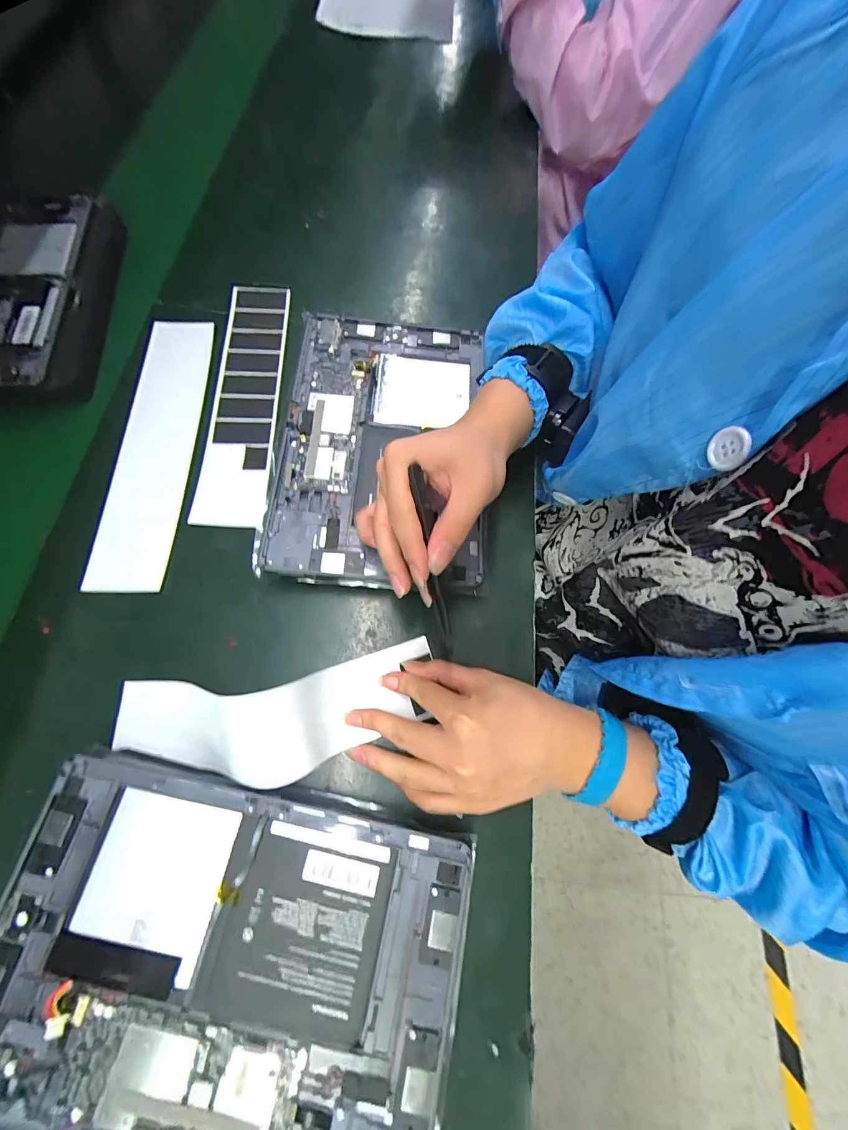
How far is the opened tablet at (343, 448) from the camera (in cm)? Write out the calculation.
Endpoints: (369, 322), (369, 589)
Physical size: about 22.9 cm
Apparent size = 589 - 322 = 267 px
Focal length: about 400 px
Distance = focal length * physical size / apparent size = 400 * 22.9 / 267 = 34.3 cm
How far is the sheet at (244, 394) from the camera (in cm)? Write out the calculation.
Endpoints: (271, 288), (224, 528)
Physical size: about 22.6 cm
Apparent size = sqrt((271 - 224)^2 + (528 - 288)^2) = 245 px
Distance = focal length * physical size / apparent size = 400 * 22.6 / 245 = 36.9 cm
